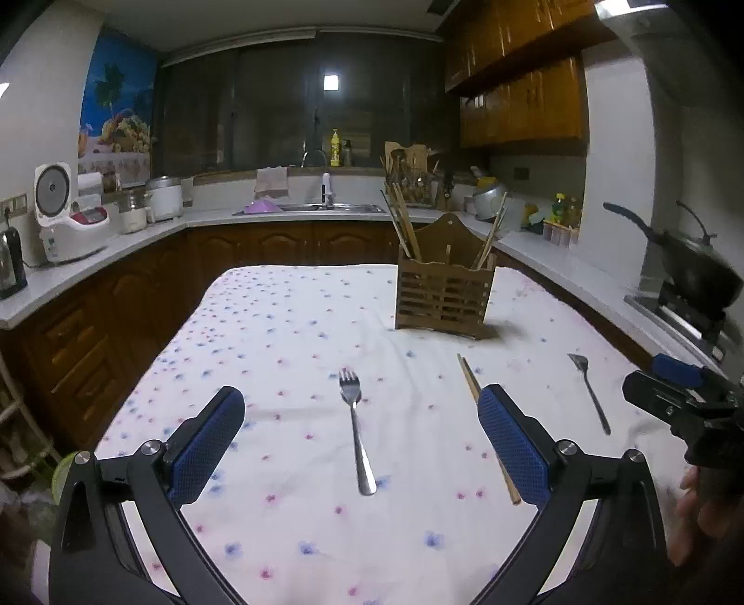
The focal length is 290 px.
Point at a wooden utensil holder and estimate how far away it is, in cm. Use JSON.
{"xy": [440, 295], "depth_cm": 42.2}
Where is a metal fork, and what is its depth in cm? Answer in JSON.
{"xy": [347, 379], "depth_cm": 33.8}
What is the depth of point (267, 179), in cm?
171.6
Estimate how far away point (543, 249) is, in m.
0.88
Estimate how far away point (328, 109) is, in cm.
170.8
